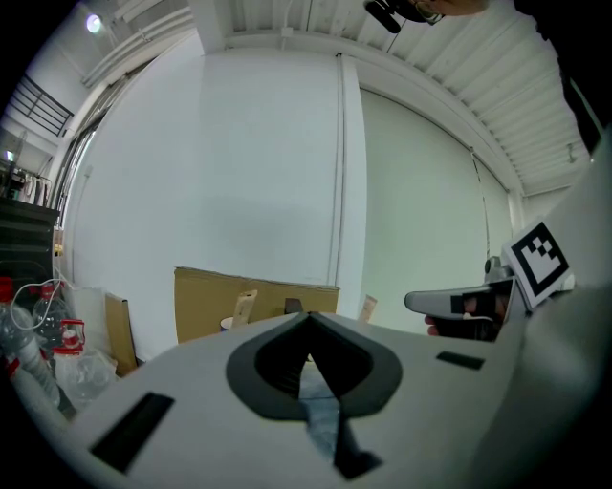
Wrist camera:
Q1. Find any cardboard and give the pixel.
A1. <219, 302>

